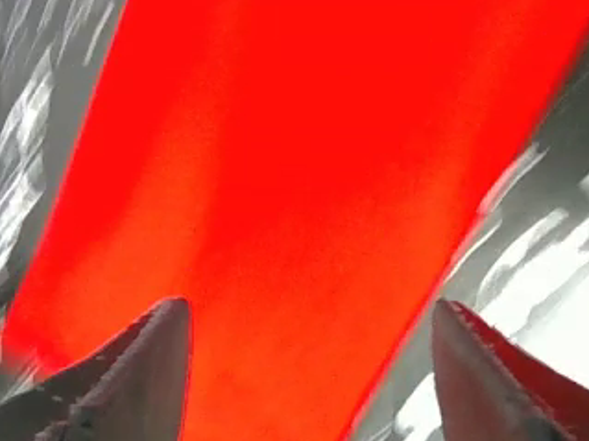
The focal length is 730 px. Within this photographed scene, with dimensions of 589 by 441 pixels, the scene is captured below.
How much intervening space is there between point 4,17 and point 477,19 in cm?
28.9

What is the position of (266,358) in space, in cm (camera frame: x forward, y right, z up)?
(37.5, -1.4, -7.1)

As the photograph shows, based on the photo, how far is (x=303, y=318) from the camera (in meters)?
0.360

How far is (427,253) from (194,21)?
16.5 cm

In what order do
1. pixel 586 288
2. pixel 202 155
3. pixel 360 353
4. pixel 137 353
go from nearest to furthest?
1. pixel 137 353
2. pixel 586 288
3. pixel 360 353
4. pixel 202 155

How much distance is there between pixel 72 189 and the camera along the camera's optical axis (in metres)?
0.426

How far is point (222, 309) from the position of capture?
38.4 cm

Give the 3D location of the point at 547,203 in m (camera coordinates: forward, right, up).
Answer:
(0.293, 0.104, 0.007)

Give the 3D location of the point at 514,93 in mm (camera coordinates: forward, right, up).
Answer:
(293, 90, 52)

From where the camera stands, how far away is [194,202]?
382mm

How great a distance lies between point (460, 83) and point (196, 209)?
0.154 m

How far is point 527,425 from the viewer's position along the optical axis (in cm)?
8.4

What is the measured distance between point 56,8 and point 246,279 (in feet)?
0.630

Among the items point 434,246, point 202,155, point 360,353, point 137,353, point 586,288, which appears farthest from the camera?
point 202,155

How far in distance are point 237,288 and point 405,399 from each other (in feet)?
0.337

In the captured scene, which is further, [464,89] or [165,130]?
[165,130]

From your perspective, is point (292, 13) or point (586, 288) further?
point (292, 13)

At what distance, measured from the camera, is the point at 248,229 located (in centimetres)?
36.8

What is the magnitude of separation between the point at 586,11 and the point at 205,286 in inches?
8.94

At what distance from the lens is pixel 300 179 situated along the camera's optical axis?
0.348m

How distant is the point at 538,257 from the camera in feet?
0.977

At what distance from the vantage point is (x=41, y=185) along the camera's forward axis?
0.442 meters

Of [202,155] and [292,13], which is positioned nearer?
[292,13]
